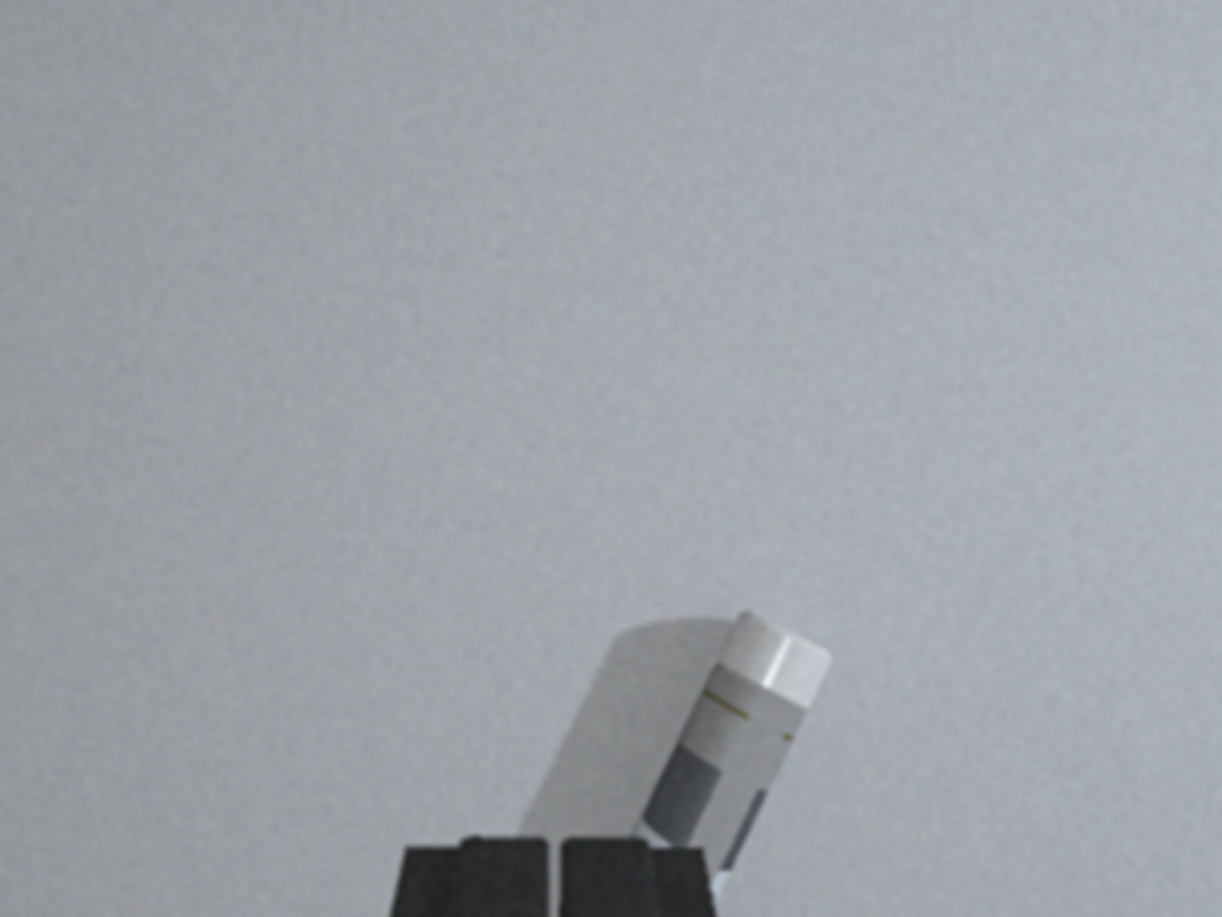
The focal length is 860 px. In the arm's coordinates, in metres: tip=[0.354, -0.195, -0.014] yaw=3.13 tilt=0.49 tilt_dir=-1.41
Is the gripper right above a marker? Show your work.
Marker: pixel (720, 766)
Going straight down, the gripper lands at: (593, 740)
Error right in the image ~ 0.023 m
Error up in the image ~ 0.000 m
Image right, in the arm's axes = (cos(yaw), sin(yaw)) = (cos(3.13), sin(3.13)) = (-1.000, 0.012)
Image up, in the arm's axes = (-sin(yaw), cos(yaw)) = (-0.012, -1.000)
Move = error right * image right + error up * image up = 0.023 * (-1.000, 0.012) + 0.000 * (-0.012, -1.000) = (-0.023, 0.000) m
New position = tip + move = (0.354, -0.195) + (-0.023, 0.000) = (0.331, -0.195) m
Length of the move = sqrt((-0.023)**2 + 0.000**2) = 0.023 m
Lined up (within 0.02 m)? 0.023 >= 0.02, so no
